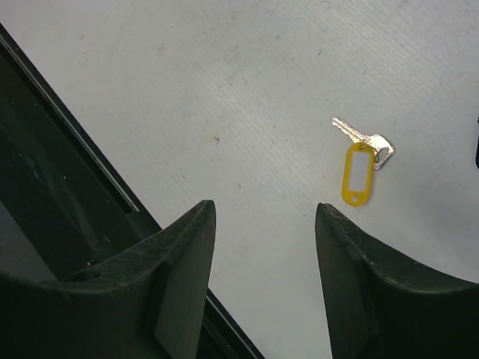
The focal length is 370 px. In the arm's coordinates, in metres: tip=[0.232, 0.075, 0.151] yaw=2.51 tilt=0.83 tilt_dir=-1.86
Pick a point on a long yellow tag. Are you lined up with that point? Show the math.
Long yellow tag: pixel (359, 167)
Spot straight below the gripper: (333, 170)
Offset right in the picture ≈ 0.021 m
Offset up in the picture ≈ 0.005 m
Picture right, in the arm's axes = (cos(yaw), sin(yaw)) = (cos(2.51), sin(2.51)) = (-0.807, 0.590)
Picture up, in the arm's axes = (-sin(yaw), cos(yaw)) = (-0.590, -0.807)
Move = offset right × picture right + offset up × picture up = 0.021 × (-0.807, 0.590) + 0.005 × (-0.590, -0.807) = (-0.020, 0.008) m
Goal = tip + move = (0.232, 0.075) + (-0.020, 0.008) = (0.212, 0.083) m
Length of the move = √((-0.020)² + 0.008²) = 0.022 m
Lined up (within 0.02 m)? 0.022 ≥ 0.02, so no
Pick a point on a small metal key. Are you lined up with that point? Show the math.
Small metal key: pixel (380, 144)
Spot straight below the gripper: (333, 170)
Offset right in the picture ≈ 0.036 m
Offset up in the picture ≈ 0.022 m
Picture right, in the arm's axes = (cos(yaw), sin(yaw)) = (cos(2.51), sin(2.51)) = (-0.807, 0.590)
Picture up, in the arm's axes = (-sin(yaw), cos(yaw)) = (-0.590, -0.807)
Move = offset right × picture right + offset up × picture up = 0.036 × (-0.807, 0.590) + 0.022 × (-0.590, -0.807) = (-0.042, 0.003) m
Goal = tip + move = (0.232, 0.075) + (-0.042, 0.003) = (0.190, 0.078) m
Length of the move = √((-0.042)² + 0.003²) = 0.042 m
Lined up (within 0.02 m)? 0.042 ≥ 0.02, so no
